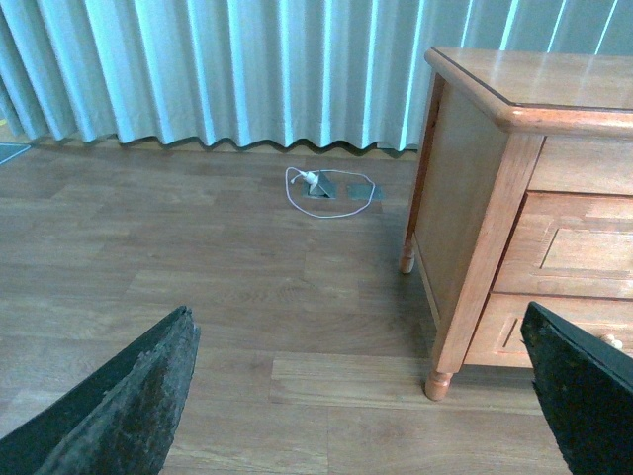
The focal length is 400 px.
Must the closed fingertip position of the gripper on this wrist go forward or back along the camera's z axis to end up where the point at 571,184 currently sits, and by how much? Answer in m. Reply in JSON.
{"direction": "forward", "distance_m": 0.335}

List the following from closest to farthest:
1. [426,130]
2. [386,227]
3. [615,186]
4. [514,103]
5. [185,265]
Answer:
[514,103] → [615,186] → [426,130] → [185,265] → [386,227]

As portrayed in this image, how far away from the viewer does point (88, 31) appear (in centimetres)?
138.2

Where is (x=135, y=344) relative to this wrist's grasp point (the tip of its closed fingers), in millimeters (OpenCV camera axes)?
(-47, 2, -22)

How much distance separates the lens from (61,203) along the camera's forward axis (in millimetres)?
1243

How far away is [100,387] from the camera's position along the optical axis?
69 millimetres

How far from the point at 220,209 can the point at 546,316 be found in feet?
3.976

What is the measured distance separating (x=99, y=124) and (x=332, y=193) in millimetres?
1025

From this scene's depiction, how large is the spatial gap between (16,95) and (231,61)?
852 millimetres

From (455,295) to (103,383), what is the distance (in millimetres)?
537

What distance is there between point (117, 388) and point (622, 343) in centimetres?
70.4

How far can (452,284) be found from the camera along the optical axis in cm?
56.4

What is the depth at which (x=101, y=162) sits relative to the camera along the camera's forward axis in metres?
1.516

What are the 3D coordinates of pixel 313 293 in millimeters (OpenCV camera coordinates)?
(-7, 118, 934)

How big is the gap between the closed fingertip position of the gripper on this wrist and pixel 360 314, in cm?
79.4

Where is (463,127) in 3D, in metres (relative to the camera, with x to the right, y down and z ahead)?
(0.207, -0.163, 0.552)

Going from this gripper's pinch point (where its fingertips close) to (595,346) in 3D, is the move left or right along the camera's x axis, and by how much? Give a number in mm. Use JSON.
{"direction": "right", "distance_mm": 47}

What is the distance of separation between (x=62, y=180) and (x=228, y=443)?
3.914 feet

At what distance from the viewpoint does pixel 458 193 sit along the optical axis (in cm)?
56.8

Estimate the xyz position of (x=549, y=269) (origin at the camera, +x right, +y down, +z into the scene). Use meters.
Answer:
(0.301, 0.034, 0.505)

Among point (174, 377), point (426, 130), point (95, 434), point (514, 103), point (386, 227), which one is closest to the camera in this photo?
point (95, 434)

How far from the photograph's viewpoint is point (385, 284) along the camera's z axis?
0.967 meters

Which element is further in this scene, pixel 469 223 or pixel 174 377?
pixel 469 223

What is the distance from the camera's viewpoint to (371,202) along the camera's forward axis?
131.7 cm

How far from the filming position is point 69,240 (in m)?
1.076

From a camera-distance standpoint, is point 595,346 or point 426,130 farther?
point 426,130
